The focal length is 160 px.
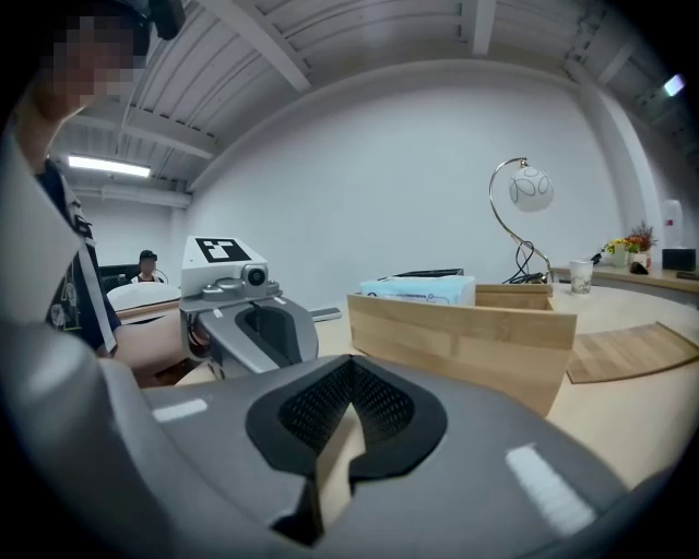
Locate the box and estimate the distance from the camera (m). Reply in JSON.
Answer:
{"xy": [470, 340], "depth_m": 0.101}

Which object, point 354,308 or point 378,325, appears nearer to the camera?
point 378,325

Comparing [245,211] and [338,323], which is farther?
[245,211]

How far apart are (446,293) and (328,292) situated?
1257 millimetres

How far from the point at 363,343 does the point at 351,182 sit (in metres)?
1.253

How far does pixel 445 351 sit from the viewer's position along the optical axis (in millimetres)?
118

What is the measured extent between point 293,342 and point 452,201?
124.7 centimetres

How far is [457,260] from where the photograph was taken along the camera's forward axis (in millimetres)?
1003

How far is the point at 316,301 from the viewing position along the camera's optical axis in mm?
1407

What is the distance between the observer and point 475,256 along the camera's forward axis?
37.54 inches

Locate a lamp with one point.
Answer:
[530,189]

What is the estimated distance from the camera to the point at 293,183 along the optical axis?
4.427ft

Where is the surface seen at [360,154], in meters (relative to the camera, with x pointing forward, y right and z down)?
(1.120, 0.077, -0.945)

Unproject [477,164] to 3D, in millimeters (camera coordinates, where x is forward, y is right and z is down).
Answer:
(849, 884, -774)

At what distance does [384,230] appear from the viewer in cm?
114.4

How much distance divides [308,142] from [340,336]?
1683 mm

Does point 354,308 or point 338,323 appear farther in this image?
point 338,323

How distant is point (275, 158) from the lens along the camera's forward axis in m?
1.389

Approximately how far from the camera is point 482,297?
17.9 centimetres
